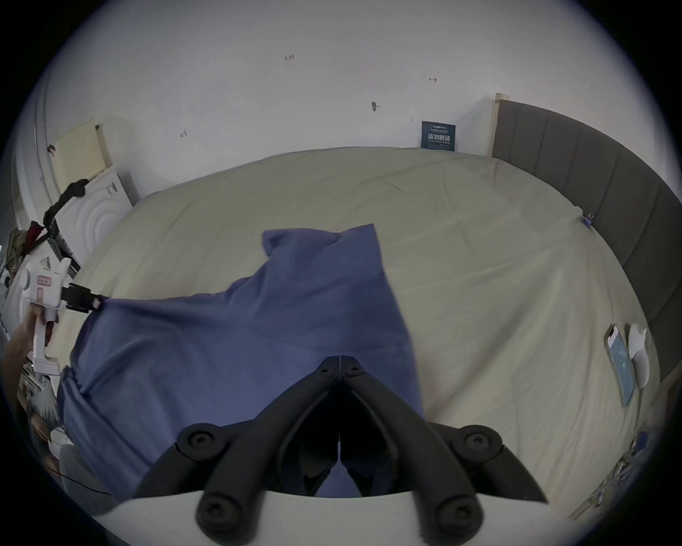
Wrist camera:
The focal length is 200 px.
distance camera the spot at pixel x=254, y=137
Give it in centimetres. Answer in a sentence.
Answer: Along the camera's viewing axis, the spot at pixel x=254, y=137 is 75.8 cm out.
which one closer to camera, the spot at pixel x=416, y=113 or the spot at pixel x=183, y=308? Answer in a sentence.
Answer: Of the spot at pixel x=416, y=113 and the spot at pixel x=183, y=308, nearest the camera position is the spot at pixel x=183, y=308.
How far is it from the spot at pixel x=378, y=399 over to the spot at pixel x=176, y=191, in centimetres? Answer in a sentence.
Answer: Going straight from the spot at pixel x=378, y=399 to the spot at pixel x=176, y=191 covers 105.6 cm.
How far from the camera would you say the spot at pixel x=361, y=387 is, in centimetres? Answer in a sentence.
Answer: The spot at pixel x=361, y=387 lies at roughly 7.6 cm from the camera.
At what distance from the camera does the spot at pixel x=478, y=149 appear, in centimetres? Answer in a sentence.
Answer: The camera's distance to the spot at pixel x=478, y=149 comes out to 74.0 cm.
